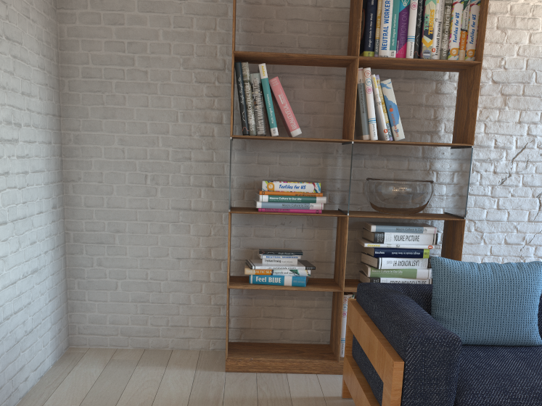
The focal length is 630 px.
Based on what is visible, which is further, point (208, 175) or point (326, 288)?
point (208, 175)

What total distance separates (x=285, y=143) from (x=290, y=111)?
0.36 metres

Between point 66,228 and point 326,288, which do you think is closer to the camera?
point 326,288

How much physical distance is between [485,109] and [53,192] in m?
2.59

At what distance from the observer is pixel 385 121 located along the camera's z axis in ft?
11.8

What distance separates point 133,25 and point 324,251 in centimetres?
172

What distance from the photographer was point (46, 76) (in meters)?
3.57

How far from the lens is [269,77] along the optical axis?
388 centimetres

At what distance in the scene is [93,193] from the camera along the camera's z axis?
3.88 m

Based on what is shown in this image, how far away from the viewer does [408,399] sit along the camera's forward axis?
2.18 metres

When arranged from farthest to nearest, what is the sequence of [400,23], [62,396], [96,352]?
[96,352] → [400,23] → [62,396]

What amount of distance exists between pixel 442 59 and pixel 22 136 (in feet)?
7.28

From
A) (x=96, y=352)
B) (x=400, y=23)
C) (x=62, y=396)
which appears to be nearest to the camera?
(x=62, y=396)

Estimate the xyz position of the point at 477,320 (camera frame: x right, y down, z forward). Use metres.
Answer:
(0.93, 0.53, 2.81)

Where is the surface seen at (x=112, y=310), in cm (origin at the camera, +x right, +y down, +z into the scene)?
(-100, 68, 393)

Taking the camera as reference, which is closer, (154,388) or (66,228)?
(154,388)

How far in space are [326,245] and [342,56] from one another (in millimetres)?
1129

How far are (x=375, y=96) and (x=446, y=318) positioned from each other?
134cm

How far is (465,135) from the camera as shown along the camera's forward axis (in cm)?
365

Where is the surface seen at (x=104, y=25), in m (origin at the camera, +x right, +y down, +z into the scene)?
(-0.95, -1.00, 3.82)

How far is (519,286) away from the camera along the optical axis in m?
2.84

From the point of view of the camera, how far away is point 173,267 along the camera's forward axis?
12.9 ft

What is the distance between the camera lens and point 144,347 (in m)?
3.96
